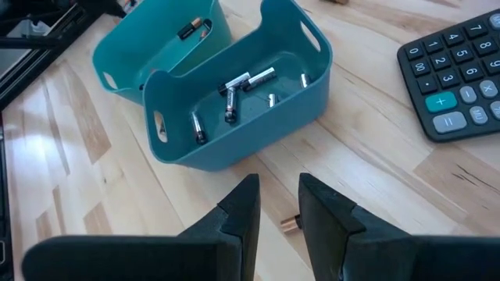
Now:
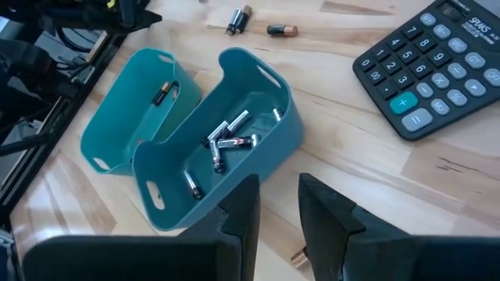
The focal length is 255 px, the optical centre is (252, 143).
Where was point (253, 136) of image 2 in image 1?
[271, 95]
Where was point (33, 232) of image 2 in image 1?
[23, 135]
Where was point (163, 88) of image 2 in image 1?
[193, 23]
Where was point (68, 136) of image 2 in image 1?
[76, 48]
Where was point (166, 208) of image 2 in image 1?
[168, 142]
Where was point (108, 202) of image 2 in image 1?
[107, 124]
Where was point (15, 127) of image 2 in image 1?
[21, 22]
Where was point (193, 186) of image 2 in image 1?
[198, 130]
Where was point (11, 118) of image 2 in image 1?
[17, 12]
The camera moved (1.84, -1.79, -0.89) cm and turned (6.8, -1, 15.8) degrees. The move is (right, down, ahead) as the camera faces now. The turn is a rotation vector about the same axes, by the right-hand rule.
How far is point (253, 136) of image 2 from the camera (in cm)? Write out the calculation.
Same point in image 1: (271, 95)
Lens distortion: small
Without the rotation = (271, 95) rotated by (-6.8, 1, -15.8) degrees = (266, 121)
Parallax in y = 121 − 136 = -15 px
Pixels from centre = 121 − 143 = -22 px
Depth = (focal length × move down − pixels from centre × move ahead) ÷ parallax = (255 × (-1.79) − (-22) × (-0.89)) ÷ (-15) = (-456.45 − 19.58) ÷ (-15) = -476.03 ÷ (-15) = 31.7 cm
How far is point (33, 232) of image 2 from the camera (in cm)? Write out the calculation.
Same point in image 1: (23, 135)
Lens distortion: small
Without the rotation = (23, 135) rotated by (-6.8, 1, -15.8) degrees = (37, 227)
Parallax in y = 227 − 232 = -5 px, too small to triangulate
Estimated depth ≈ 55.7 cm
